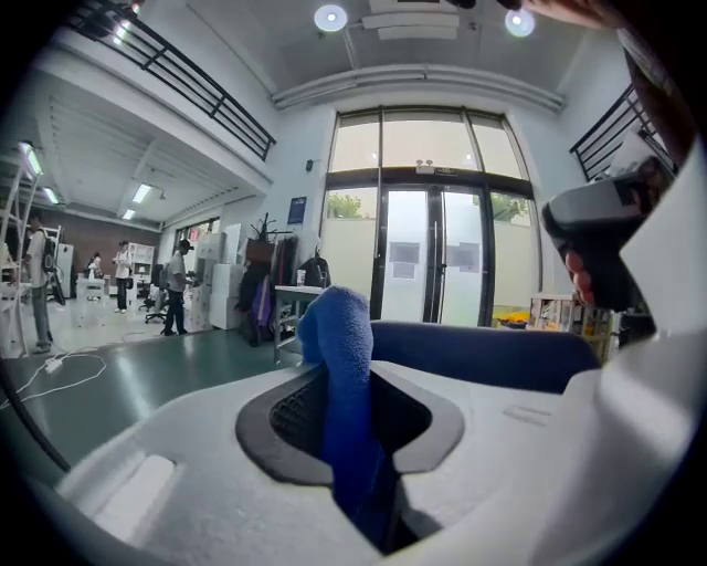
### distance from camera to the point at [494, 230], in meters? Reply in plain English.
That's 1.91 m.

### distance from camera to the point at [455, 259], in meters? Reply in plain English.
That's 2.08 m.

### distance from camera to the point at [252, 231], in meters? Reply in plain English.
That's 2.01 m.

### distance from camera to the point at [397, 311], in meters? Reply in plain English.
That's 2.27 m.

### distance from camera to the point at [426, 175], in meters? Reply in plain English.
That's 2.16 m.

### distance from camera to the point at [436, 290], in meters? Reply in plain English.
That's 2.12 m.

